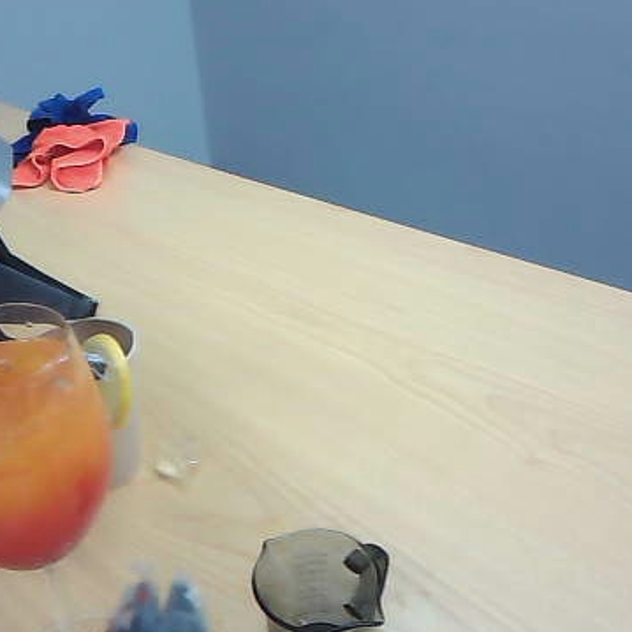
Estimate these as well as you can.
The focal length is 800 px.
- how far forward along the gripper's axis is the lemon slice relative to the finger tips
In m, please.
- The along-axis distance from the fingertips to the lemon slice works out to 0.296 m.
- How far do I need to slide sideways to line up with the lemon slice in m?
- Relative to the jaws, the side-to-side position of the lemon slice is 0.066 m to the left.
